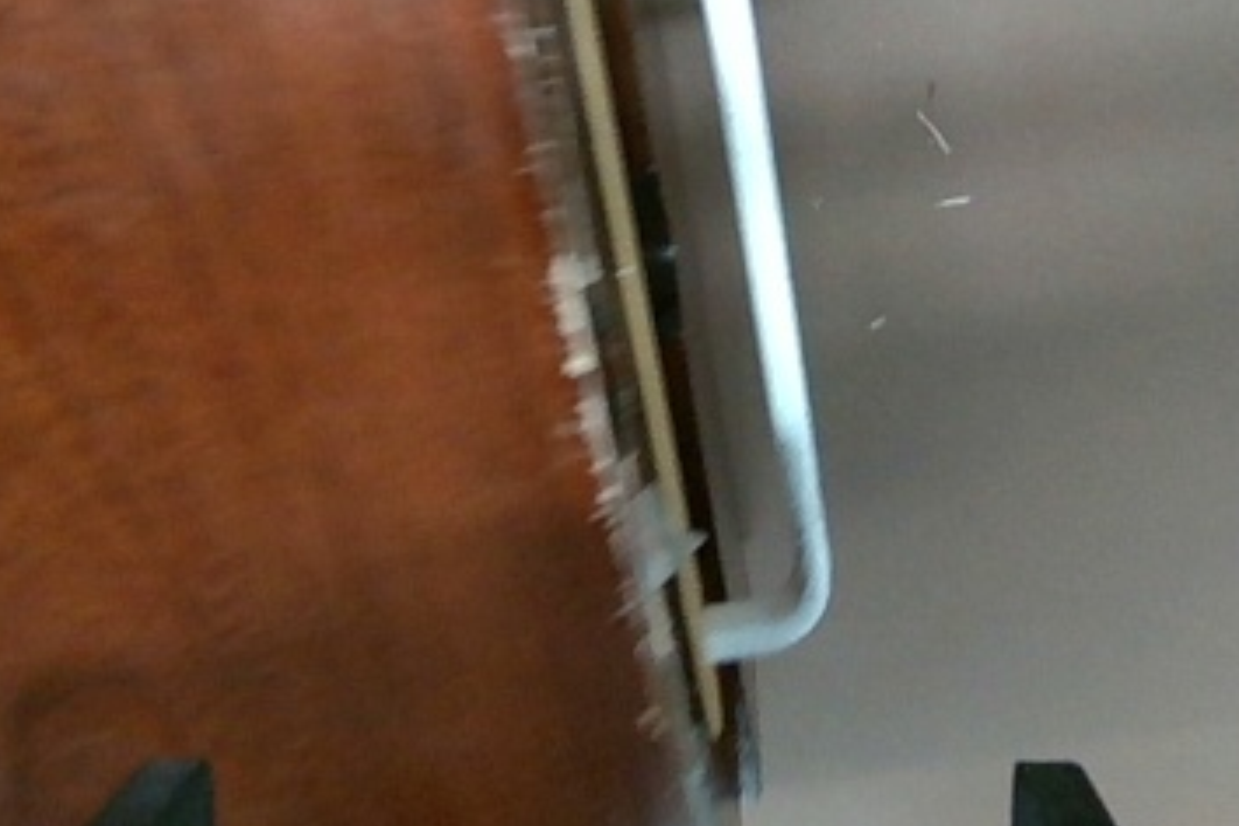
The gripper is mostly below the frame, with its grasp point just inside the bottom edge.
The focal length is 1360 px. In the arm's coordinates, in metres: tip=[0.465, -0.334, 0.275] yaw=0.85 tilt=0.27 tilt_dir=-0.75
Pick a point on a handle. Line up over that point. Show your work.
Handle: at (757, 271)
Going straight down, the gripper lands at: (645, 448)
Offset right in the picture ≈ 0.022 m
Offset up in the picture ≈ 0.016 m
Picture right, in the arm's axes = (cos(yaw), sin(yaw)) = (cos(0.85), sin(0.85)) = (0.660, 0.751)
Picture up, in the arm's axes = (-sin(yaw), cos(yaw)) = (-0.751, 0.660)
Move = offset right · picture right + offset up · picture up = 0.022 · (0.660, 0.751) + 0.016 · (-0.751, 0.660) = (0.003, 0.027) m
Goal = tip + move = (0.465, -0.334) + (0.003, 0.027) = (0.468, -0.307) m
Length of the move = √(0.003² + 0.027²) = 0.027 m
Lined up to begin with (within 0.02 m)? 0.027 ≥ 0.02, so no
